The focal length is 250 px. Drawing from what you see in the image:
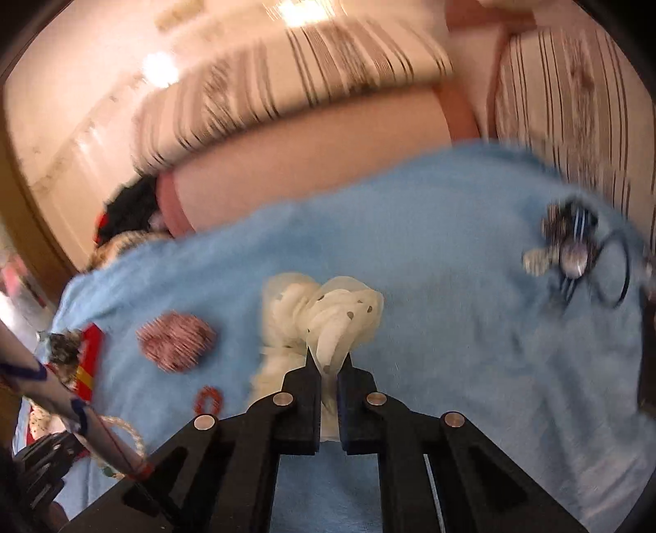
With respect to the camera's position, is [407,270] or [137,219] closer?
[407,270]

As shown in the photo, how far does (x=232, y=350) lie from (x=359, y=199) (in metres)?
0.303

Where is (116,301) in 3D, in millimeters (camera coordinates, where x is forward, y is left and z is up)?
(381, 433, -64)

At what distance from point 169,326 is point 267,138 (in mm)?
405

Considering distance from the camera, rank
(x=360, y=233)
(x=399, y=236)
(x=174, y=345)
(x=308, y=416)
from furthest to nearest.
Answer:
(x=360, y=233) → (x=399, y=236) → (x=174, y=345) → (x=308, y=416)

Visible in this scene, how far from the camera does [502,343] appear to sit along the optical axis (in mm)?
156

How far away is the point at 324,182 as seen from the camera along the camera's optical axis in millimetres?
502

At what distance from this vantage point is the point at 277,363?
14.6cm

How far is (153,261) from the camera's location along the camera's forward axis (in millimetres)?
487

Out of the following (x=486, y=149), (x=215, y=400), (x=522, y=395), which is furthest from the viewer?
(x=486, y=149)

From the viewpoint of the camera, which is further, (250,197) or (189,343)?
(250,197)

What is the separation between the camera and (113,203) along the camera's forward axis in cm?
61.9

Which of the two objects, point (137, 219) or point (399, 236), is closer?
point (399, 236)

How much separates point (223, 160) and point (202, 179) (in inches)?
2.60

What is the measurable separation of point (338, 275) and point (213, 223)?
0.393 m

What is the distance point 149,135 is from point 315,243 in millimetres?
487

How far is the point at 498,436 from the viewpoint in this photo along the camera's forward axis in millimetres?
107

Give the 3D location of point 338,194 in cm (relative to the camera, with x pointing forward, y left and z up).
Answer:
(45.2, -2.0, 13.1)

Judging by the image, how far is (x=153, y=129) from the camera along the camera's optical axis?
0.417m

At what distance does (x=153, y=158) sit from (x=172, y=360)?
1.534ft

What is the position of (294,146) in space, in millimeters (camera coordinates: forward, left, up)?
(470, 67, 245)

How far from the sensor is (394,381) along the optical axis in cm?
16.8

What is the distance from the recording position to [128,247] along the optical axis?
54.2 centimetres
